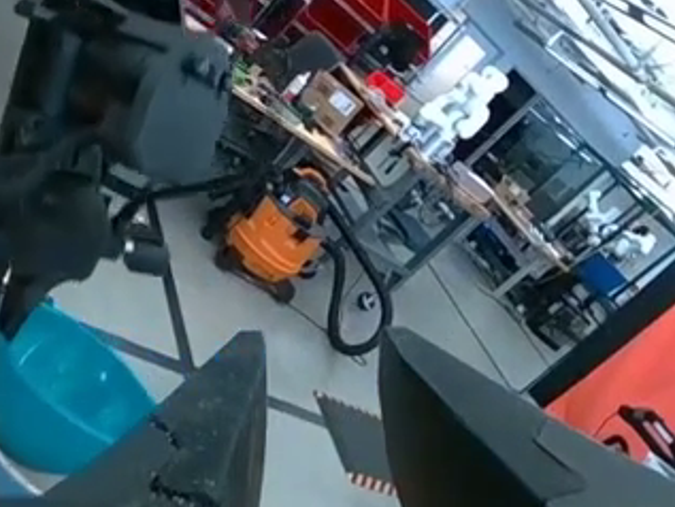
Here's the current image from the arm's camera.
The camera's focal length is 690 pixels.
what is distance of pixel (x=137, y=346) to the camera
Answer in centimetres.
Around 251.1cm.
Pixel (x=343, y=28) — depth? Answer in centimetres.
About 496.6cm.
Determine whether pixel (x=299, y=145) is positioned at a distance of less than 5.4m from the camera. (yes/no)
yes
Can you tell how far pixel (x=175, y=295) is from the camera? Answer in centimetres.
It's about 295.6cm away.
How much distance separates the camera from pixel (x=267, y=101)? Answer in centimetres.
About 346.4cm from the camera.
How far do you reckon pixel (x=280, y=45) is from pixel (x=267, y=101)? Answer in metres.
Looks like 0.421m.
